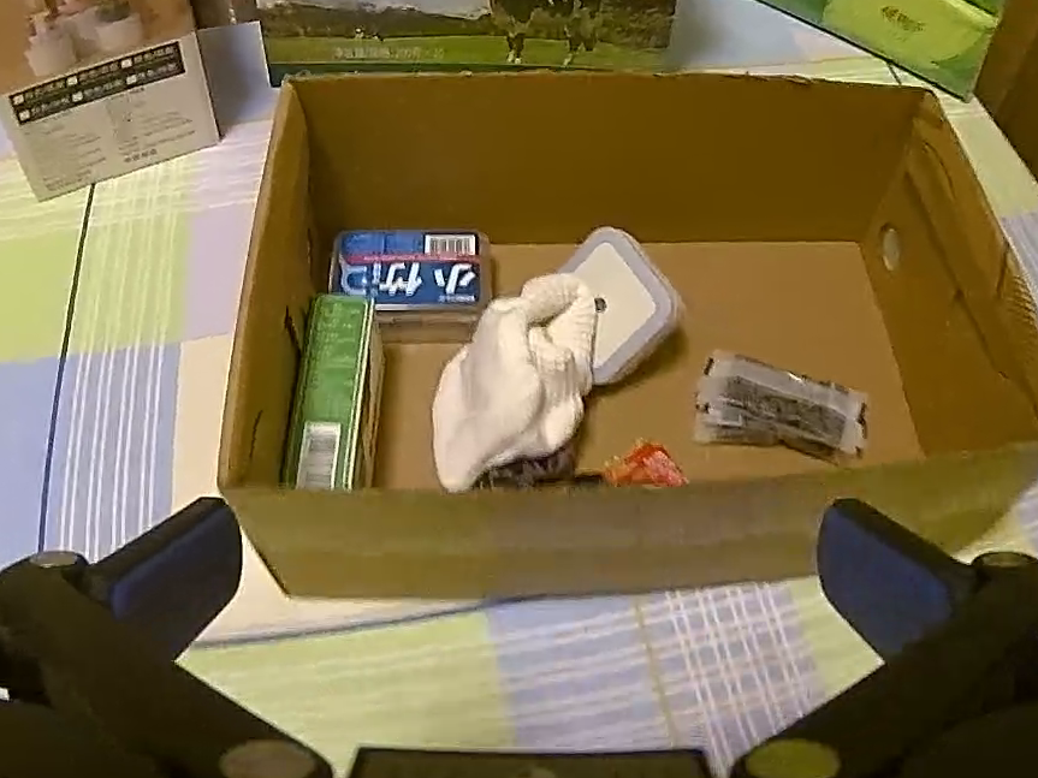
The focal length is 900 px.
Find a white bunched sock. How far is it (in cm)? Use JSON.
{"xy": [514, 385], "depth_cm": 39.2}
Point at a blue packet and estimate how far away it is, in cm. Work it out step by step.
Position in the image: (413, 272)
Edge pixels: (331, 271), (486, 271)
Span in the image = 486 - 331 = 155 px
Real span ≈ 8.1 cm
Distance = focal length * real span / span in the image = 900 * 8.1 / 155 = 47.0 cm
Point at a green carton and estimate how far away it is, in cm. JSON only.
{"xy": [330, 392], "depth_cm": 39.1}
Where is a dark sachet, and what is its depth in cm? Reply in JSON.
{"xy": [777, 399], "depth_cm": 43.7}
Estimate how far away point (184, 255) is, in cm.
50.1
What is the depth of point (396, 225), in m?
0.491
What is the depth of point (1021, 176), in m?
0.585
